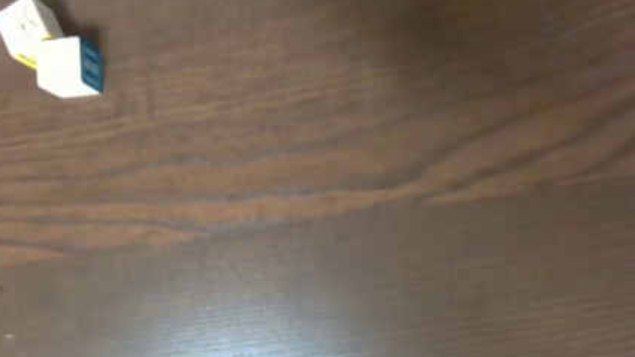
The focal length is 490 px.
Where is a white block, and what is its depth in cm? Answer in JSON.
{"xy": [26, 21], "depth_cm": 30.7}
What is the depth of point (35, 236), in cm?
34.6
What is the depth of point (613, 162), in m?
0.284
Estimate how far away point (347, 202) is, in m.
0.310
